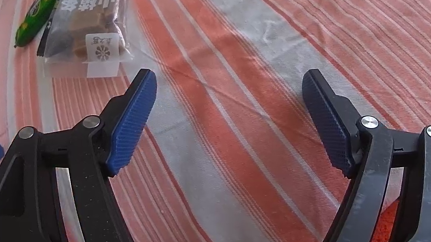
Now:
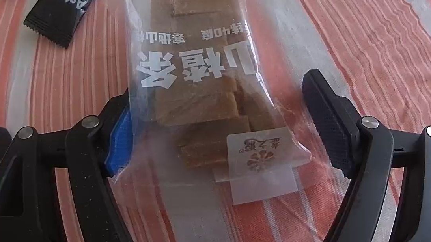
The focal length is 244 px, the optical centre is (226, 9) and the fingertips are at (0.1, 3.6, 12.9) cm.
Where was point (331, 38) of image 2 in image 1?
out of view
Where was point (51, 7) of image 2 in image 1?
[53, 37]
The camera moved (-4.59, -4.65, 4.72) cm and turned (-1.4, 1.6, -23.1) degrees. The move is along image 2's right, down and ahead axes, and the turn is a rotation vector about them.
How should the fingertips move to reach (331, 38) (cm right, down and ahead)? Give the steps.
Same point in image 1: out of view, so can't triangulate
Depth by eye ~ 13.6 cm
Right of the camera ~ 6.3 cm
Down from the camera ~ 1.7 cm
From the fingertips = (right, down, depth) - fingertips = (6.3, 1.7, 13.6) - (0.1, 3.6, 12.9) = (6.2, -1.9, 0.7) cm
Is that point where the fingertips would close? no
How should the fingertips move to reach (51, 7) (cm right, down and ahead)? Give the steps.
Same point in image 1: (53, 37)
Lens distortion: too large to triangulate
Depth by eye ~ 14.1 cm
Right of the camera ~ -12.4 cm
Down from the camera ~ -0.1 cm
From the fingertips = (right, down, depth) - fingertips = (-12.4, -0.1, 14.1) - (0.1, 3.6, 12.9) = (-12.5, -3.7, 1.2) cm
Is that point where the fingertips would close? no
